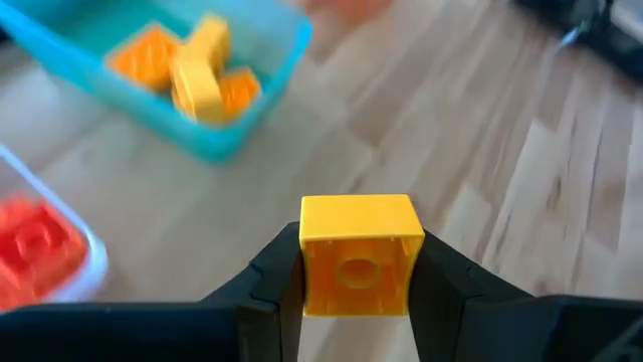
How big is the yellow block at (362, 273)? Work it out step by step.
Actual size: about 3.5 cm
Endpoints: (362, 195), (362, 317)
Size in pixels = 317 - 195 = 122 px
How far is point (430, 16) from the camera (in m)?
0.40
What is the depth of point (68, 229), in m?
0.17
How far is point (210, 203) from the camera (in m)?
0.24
